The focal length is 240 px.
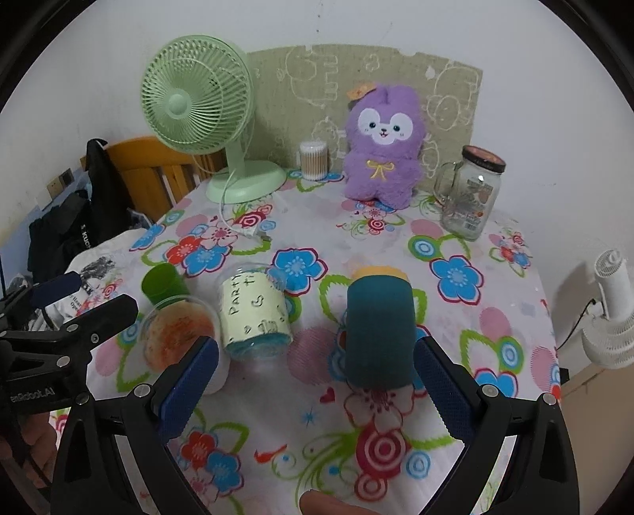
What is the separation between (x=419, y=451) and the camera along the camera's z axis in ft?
0.518

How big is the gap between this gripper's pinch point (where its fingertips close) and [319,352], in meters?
0.115

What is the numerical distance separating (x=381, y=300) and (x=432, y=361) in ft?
0.399

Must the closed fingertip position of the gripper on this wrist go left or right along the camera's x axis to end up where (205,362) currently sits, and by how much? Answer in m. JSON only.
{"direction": "left", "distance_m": 0.050}

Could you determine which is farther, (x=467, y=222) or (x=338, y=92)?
(x=338, y=92)

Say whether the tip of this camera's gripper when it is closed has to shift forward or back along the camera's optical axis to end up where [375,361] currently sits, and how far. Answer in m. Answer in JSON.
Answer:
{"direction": "forward", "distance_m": 0.048}

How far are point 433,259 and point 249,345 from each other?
26.9 cm

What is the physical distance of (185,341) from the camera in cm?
21.3

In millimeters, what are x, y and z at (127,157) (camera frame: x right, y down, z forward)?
(-674, -404, 610)

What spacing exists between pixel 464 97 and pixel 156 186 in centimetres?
91.7

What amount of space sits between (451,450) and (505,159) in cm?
49.9

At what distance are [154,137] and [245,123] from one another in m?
0.473

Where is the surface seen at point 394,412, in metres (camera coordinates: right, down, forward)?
(0.073, 0.130, 0.188)

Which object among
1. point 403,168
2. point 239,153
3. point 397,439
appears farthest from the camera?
point 239,153

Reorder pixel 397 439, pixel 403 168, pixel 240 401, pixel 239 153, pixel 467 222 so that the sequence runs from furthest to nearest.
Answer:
pixel 239 153, pixel 403 168, pixel 467 222, pixel 240 401, pixel 397 439

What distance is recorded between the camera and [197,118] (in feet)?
0.918

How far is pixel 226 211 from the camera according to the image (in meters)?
0.420

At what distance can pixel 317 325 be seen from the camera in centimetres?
25.6

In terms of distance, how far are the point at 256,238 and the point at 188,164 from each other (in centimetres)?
44.3

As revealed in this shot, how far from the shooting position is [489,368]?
20.3 cm

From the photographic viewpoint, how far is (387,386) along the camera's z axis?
0.616 ft

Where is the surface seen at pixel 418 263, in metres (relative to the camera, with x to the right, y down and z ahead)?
(0.142, -0.009, 0.315)

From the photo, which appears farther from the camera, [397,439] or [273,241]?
[273,241]

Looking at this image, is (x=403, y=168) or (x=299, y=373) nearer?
(x=299, y=373)

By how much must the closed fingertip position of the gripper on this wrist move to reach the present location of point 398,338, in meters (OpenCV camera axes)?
(0.068, 0.019, 0.059)

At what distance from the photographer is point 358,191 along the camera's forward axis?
40.5 cm

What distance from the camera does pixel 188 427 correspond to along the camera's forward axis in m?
0.176
